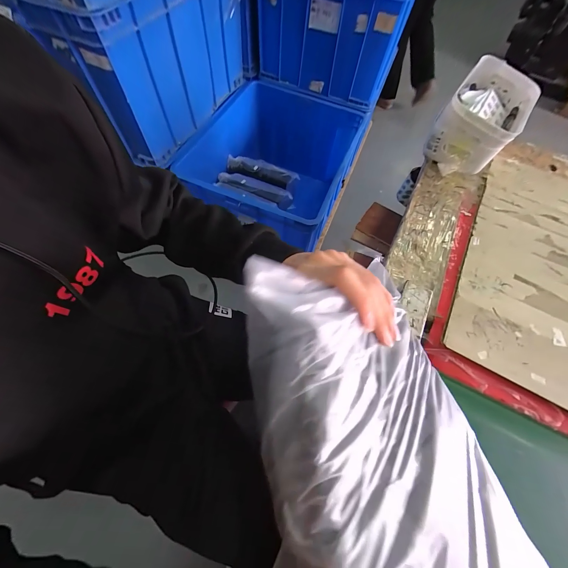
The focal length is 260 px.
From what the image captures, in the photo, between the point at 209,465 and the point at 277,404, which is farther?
the point at 209,465

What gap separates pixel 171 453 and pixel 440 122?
2.507 feet

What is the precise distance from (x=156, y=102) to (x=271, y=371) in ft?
2.759

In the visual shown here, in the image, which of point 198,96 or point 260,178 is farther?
point 260,178

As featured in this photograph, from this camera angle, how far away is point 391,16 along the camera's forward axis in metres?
0.713

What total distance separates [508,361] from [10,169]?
1.916ft

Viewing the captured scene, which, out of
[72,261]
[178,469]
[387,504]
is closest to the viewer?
[387,504]

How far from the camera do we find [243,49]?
97.2 cm

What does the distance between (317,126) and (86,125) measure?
43.21 inches

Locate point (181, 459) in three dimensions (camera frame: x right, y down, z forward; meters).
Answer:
(-0.147, 0.252, 0.370)

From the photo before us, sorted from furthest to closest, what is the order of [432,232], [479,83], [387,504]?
1. [479,83]
2. [432,232]
3. [387,504]

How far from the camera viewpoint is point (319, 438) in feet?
0.484

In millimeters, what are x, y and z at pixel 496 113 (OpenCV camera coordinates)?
(446, -357, 540)

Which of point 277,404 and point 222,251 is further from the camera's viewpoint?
point 222,251

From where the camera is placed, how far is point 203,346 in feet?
1.354

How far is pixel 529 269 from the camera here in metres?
0.451

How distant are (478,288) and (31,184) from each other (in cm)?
57.1

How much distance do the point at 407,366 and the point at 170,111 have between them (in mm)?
887

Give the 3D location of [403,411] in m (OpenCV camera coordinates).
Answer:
(0.089, 0.096, 0.193)

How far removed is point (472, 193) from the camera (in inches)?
21.60

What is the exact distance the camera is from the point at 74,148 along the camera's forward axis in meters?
0.198

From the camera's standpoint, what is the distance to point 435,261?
0.461 meters

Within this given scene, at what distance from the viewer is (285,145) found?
118.2 centimetres
